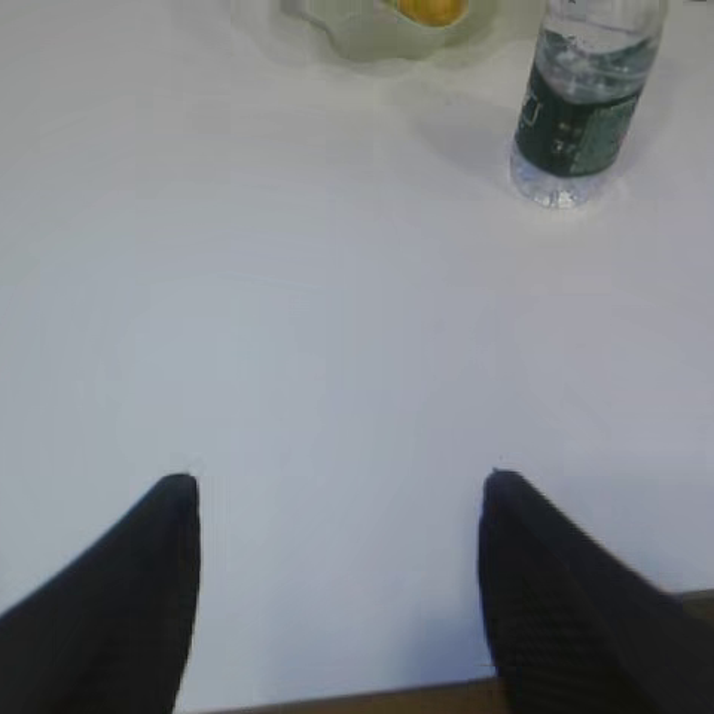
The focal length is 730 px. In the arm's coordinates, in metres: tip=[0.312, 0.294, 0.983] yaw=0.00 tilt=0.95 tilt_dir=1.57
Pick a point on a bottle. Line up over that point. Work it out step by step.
Bottle: pixel (595, 55)
Spot straight below the gripper: (330, 699)
Gap right in the picture ≈ 0.124 m
Gap up in the picture ≈ 0.261 m
Picture right, in the arm's axes = (cos(yaw), sin(yaw)) = (cos(0.00), sin(0.00)) = (1.000, 0.000)
Picture up, in the arm's axes = (-sin(yaw), cos(yaw)) = (0.000, 1.000)
Move = gap right · picture right + gap up · picture up = 0.124 · (1.000, 0.000) + 0.261 · (0.000, 1.000) = (0.124, 0.261) m
Target = tip + move = (0.312, 0.294) + (0.124, 0.261) = (0.436, 0.555) m
Distance to move = √(0.124² + 0.261²) = 0.289 m
Lined up before moving (within 0.02 m)? 0.289 ≥ 0.02, so no
